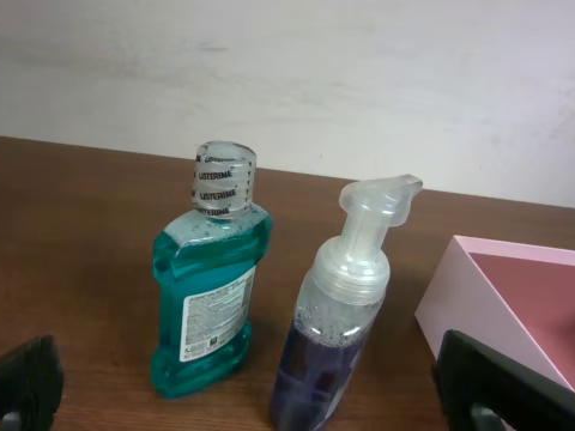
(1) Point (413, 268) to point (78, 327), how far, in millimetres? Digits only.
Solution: 350
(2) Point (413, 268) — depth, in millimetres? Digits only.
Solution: 456
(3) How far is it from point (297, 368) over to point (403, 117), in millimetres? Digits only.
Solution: 479
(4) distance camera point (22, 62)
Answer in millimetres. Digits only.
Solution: 516
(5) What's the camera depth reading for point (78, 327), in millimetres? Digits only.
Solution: 291
